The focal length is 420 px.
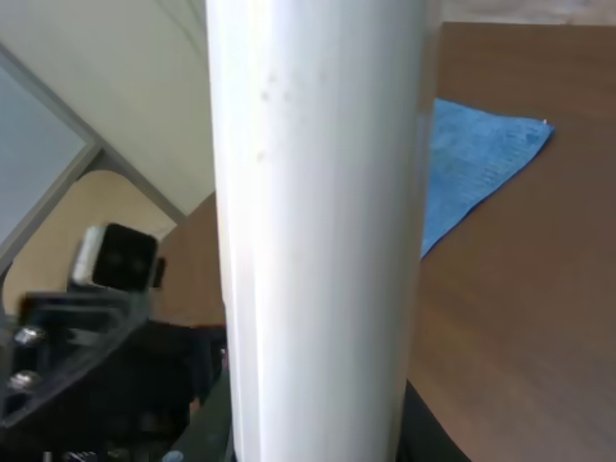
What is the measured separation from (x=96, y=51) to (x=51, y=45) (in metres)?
0.129

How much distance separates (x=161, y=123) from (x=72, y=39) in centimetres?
38.1

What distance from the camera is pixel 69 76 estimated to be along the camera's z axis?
1388 mm

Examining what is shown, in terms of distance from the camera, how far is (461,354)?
37.1 centimetres

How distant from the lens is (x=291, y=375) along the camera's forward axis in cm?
5.7

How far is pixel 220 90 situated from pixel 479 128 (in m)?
0.543

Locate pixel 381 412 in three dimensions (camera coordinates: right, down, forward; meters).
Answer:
(0.011, 0.027, 0.062)

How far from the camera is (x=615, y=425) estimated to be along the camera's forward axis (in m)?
0.281

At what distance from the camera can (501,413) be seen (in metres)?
0.323

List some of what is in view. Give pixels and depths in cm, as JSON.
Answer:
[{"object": "blue cloth", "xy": [481, 162], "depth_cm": 49.8}]

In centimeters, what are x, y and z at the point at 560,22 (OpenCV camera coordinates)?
(35.7, -29.5, 59.0)

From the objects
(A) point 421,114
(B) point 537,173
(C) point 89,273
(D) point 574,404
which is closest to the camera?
(A) point 421,114

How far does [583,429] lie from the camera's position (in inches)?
11.41

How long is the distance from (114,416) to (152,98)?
1544mm

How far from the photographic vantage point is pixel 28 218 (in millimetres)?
1386

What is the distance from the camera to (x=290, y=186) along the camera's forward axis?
0.052 m

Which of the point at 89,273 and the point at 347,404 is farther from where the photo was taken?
the point at 89,273

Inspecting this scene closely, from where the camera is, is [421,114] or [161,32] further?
[161,32]
